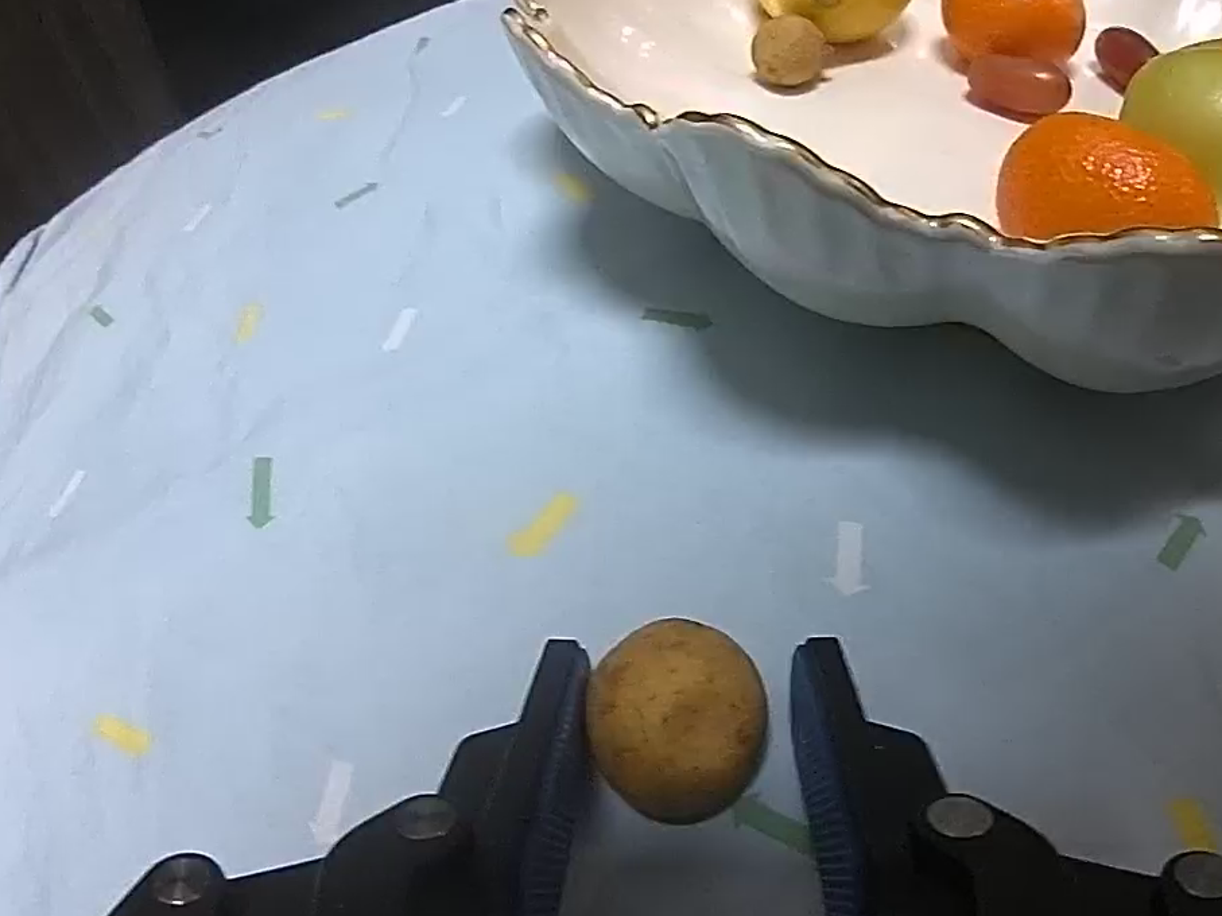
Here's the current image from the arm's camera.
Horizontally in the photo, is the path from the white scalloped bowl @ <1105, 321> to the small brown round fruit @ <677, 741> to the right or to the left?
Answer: left
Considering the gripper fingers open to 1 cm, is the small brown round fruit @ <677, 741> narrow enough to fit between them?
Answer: no
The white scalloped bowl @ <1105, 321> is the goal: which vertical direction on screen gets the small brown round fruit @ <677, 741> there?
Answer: up
